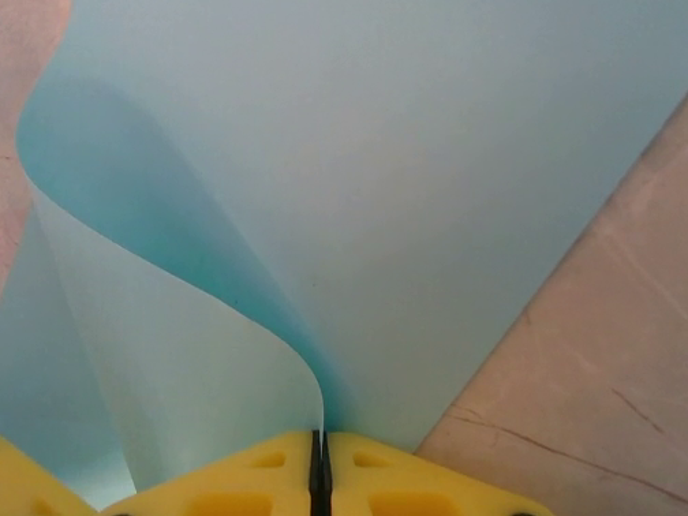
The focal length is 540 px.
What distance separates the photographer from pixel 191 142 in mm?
91

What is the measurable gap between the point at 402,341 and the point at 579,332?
24mm

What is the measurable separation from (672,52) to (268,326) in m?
0.07

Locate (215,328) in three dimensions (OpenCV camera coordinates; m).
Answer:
(-0.024, 0.013, 0.098)

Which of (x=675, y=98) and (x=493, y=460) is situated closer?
(x=675, y=98)

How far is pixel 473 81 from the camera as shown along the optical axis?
0.213ft

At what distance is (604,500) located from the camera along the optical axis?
0.232 feet

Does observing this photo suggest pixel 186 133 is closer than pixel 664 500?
No

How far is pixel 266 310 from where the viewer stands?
0.09 meters

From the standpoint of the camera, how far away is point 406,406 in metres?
0.08

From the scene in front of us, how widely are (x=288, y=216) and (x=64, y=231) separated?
0.207 ft

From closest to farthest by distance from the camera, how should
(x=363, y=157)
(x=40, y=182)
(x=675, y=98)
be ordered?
(x=675, y=98) < (x=363, y=157) < (x=40, y=182)

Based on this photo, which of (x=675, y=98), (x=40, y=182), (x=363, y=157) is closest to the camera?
(x=675, y=98)

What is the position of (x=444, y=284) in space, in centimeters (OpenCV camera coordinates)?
(1.4, 0.4, 7.4)

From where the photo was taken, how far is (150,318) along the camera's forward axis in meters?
0.11

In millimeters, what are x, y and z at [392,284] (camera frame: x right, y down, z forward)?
(7, 4, 78)

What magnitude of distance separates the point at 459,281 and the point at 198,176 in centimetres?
4.9

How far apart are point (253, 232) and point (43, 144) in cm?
6.0

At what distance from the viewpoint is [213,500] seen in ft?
0.22

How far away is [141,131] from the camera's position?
0.10 meters

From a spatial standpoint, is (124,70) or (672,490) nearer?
(672,490)

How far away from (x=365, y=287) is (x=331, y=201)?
1.4 centimetres

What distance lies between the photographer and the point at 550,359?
0.07 metres
